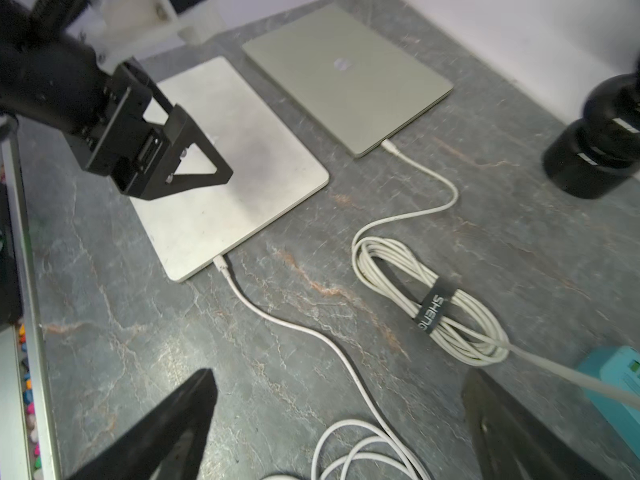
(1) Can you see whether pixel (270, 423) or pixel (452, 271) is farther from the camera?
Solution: pixel (452, 271)
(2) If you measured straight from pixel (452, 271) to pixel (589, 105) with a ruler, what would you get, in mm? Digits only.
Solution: 235
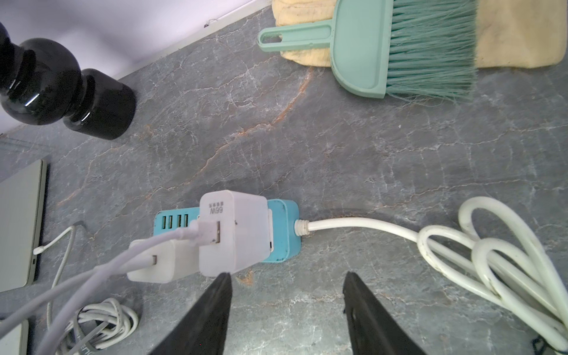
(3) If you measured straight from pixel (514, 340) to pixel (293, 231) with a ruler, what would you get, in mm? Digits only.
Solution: 158
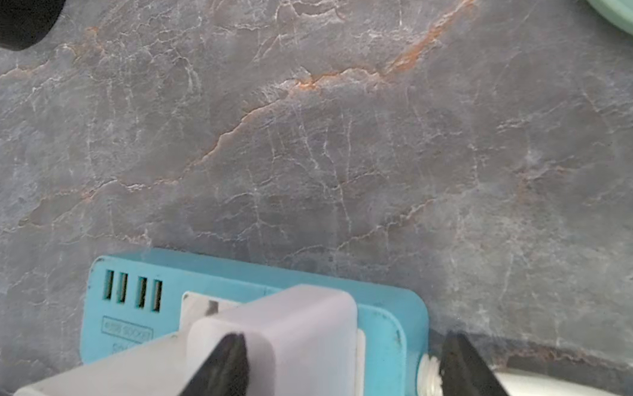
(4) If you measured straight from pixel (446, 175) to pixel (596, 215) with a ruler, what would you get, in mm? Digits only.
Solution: 52
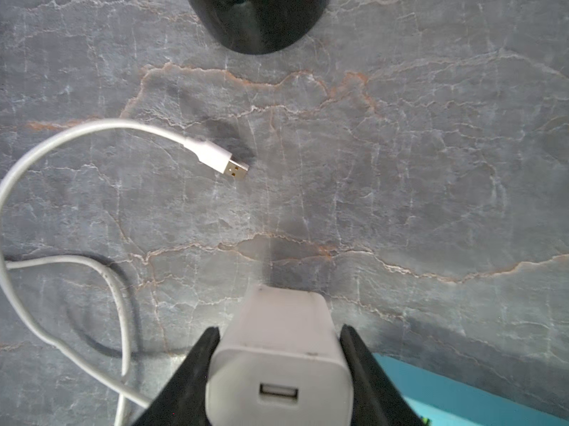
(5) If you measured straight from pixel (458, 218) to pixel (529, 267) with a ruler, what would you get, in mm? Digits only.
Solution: 44
